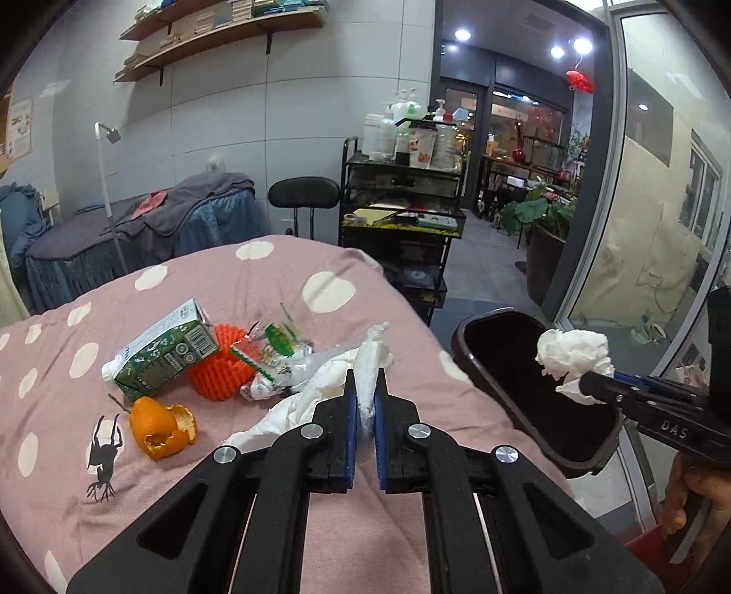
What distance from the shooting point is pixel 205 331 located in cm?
22.5

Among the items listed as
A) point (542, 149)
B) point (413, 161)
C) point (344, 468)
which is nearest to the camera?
point (344, 468)

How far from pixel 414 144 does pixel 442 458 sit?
31.03 inches

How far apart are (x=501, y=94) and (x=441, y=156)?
13.336 feet

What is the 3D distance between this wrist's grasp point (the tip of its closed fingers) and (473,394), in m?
0.156

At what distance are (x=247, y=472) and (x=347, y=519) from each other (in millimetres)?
123

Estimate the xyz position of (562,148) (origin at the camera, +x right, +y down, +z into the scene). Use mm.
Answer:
(3158, -2551, 3169)

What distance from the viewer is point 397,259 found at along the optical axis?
905 millimetres

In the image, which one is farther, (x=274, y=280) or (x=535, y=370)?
(x=535, y=370)

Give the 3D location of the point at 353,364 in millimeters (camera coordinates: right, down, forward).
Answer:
(-6, 26, 126)

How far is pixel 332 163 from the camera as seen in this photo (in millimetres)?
1157

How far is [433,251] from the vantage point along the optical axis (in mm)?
880

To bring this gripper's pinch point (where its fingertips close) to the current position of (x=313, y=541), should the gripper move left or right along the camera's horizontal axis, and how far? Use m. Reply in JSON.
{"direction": "left", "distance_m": 0.034}

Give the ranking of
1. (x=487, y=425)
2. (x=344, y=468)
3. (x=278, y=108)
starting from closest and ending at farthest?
(x=344, y=468), (x=487, y=425), (x=278, y=108)

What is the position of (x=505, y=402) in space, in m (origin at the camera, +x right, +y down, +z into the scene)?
(0.169, 0.116, 0.298)

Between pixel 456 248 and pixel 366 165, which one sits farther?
pixel 456 248

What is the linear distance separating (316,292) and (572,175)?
4.678m

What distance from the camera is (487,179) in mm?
3645

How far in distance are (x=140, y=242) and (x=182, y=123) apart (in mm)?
925

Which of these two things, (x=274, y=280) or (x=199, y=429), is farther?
(x=274, y=280)

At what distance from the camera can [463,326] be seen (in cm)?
41.0

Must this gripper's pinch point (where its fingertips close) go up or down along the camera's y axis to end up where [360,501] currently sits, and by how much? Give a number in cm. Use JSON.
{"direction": "down", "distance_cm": 9.7}

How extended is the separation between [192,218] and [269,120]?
2.220 feet

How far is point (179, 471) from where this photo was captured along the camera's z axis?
162 mm

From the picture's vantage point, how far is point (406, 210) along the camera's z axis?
0.672m

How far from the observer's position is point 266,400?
0.894 feet

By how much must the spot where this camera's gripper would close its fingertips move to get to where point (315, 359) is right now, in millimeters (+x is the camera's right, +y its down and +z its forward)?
(-47, 14, 124)
